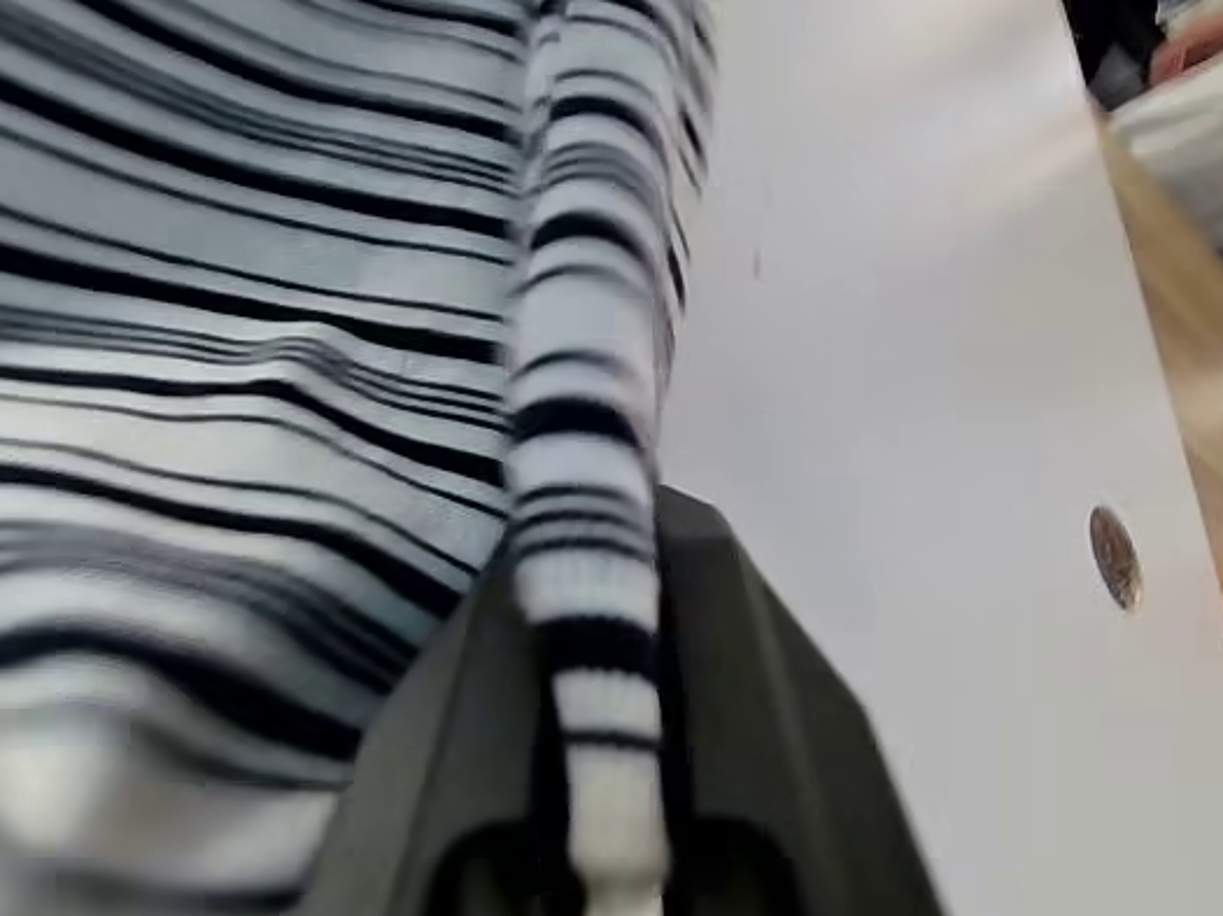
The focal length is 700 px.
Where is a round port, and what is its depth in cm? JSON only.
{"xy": [1114, 555], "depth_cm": 28.3}
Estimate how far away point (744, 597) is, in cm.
6.8
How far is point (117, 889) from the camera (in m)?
0.078
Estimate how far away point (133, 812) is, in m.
0.081
